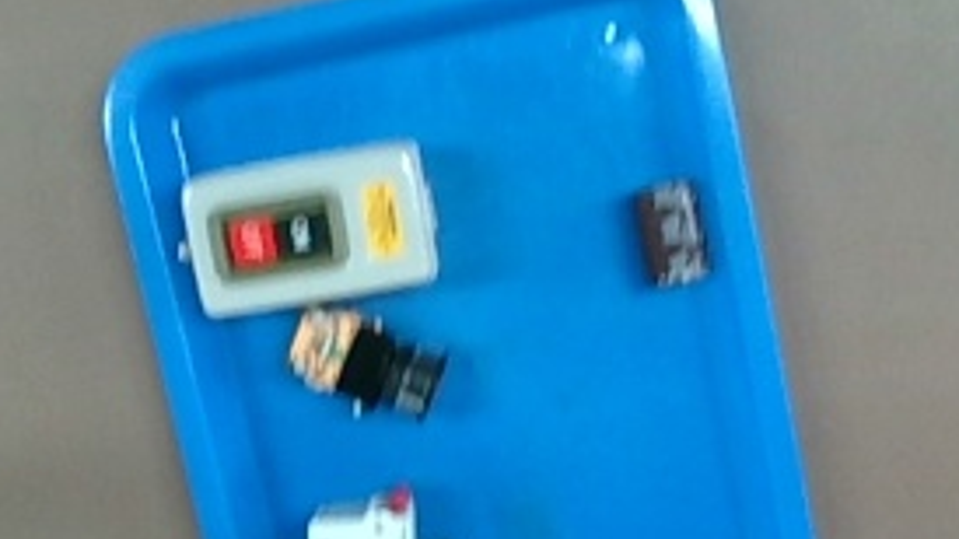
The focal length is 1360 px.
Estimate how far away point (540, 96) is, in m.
0.599
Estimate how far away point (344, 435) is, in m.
0.624
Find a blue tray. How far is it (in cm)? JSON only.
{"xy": [603, 463], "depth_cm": 62.4}
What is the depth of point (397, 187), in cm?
55.4
